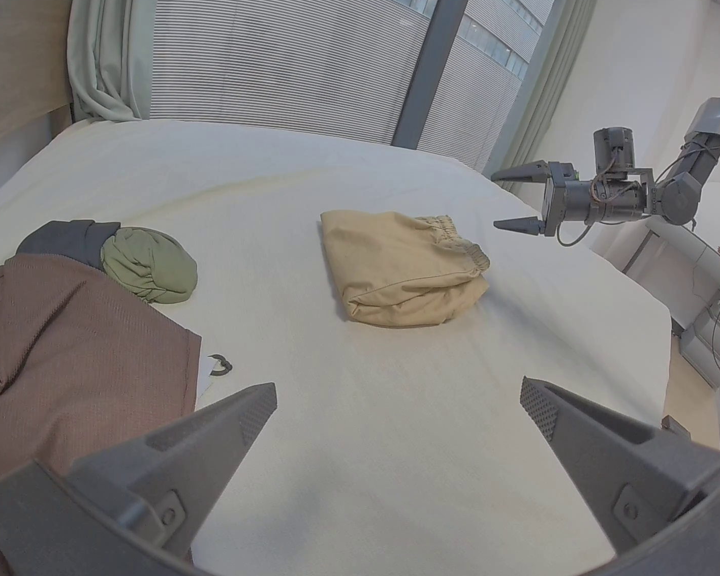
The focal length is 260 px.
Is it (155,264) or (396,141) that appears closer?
(155,264)

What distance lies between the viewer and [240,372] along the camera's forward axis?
0.802 ft

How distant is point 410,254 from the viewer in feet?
1.23

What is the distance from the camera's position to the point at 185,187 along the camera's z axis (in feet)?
1.44

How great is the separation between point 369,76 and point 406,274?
128.6 centimetres

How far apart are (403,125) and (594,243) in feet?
5.22

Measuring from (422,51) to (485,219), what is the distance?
1107 millimetres

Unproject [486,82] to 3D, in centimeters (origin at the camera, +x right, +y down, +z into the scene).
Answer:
(77.8, -130.1, 124.3)

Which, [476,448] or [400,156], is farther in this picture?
[400,156]

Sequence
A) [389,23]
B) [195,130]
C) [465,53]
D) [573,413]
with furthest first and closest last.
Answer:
[465,53] → [389,23] → [195,130] → [573,413]

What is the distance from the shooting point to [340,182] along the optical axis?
2.089ft

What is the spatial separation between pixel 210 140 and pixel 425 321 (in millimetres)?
804

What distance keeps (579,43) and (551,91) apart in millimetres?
491

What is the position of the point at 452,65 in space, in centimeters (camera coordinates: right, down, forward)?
(49.5, -124.2, 110.0)

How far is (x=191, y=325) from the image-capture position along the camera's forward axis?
26.4 cm

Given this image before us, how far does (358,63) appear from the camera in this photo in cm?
101.8

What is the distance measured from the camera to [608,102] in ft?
3.31

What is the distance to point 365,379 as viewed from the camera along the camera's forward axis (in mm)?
272

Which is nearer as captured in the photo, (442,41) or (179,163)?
(179,163)

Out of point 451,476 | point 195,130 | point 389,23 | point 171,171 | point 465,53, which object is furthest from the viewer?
point 465,53

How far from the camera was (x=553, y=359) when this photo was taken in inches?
13.44

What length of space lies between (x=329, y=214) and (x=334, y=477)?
385 millimetres

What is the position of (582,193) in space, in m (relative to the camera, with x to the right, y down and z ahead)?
(0.285, -0.115, 0.253)
